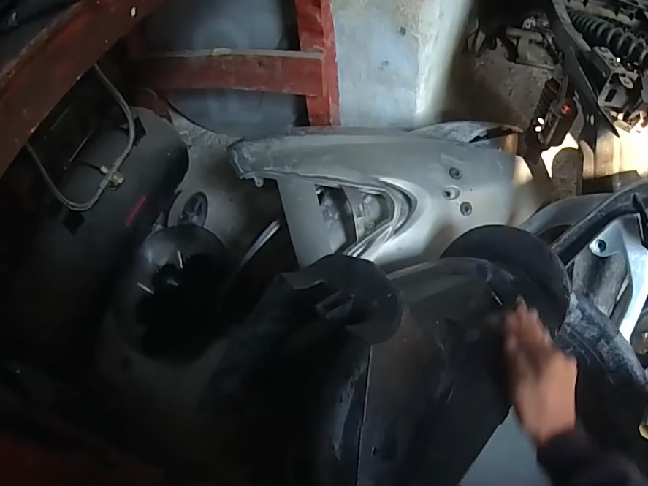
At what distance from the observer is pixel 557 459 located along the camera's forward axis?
33.1cm

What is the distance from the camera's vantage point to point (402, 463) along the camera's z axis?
1.120 ft

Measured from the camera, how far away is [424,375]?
380 millimetres

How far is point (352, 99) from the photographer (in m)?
0.910

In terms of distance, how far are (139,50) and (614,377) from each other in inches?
43.19

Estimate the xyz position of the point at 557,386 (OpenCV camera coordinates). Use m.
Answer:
(0.211, 0.130, 0.355)

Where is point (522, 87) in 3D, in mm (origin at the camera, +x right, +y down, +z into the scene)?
(519, -457, 1127)

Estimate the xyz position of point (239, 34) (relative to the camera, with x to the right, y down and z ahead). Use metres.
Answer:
(-0.201, -0.438, 0.869)

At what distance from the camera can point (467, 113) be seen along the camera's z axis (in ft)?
3.471

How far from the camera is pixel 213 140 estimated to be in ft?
3.579

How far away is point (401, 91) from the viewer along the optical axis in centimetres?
85.1

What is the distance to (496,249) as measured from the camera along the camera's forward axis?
0.579 metres

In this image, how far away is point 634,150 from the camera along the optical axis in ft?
1.900

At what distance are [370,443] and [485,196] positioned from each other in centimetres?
51.2

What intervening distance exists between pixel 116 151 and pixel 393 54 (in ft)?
1.706

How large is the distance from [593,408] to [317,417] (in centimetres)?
40.2
